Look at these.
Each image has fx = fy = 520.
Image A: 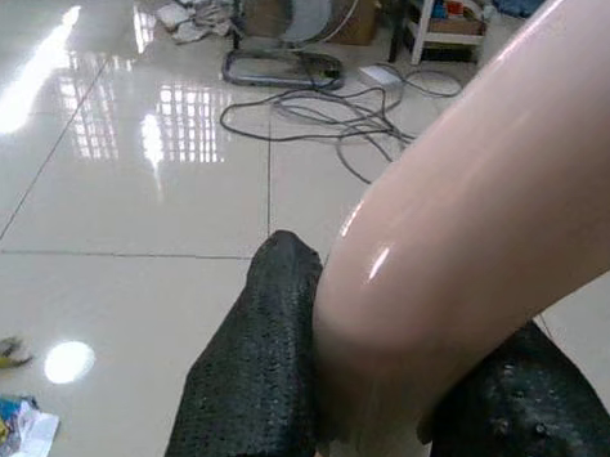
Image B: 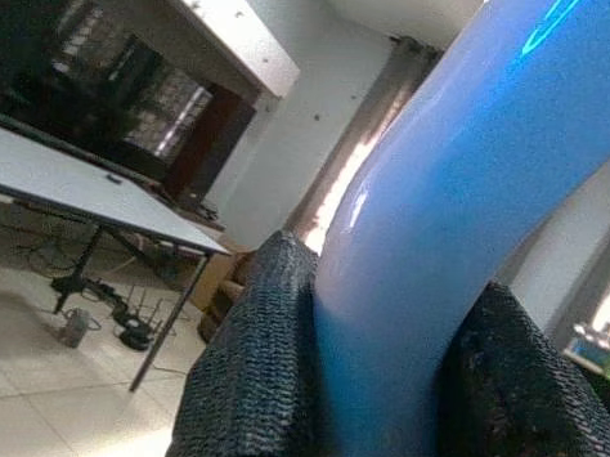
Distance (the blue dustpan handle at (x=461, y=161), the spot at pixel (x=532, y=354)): 1.0 in
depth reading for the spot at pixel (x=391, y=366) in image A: 2.4 in
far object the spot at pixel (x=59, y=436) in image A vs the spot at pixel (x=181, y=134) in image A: The spot at pixel (x=181, y=134) in image A
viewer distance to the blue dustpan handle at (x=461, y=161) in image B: 2.4 in
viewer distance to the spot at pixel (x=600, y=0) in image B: 2.3 in
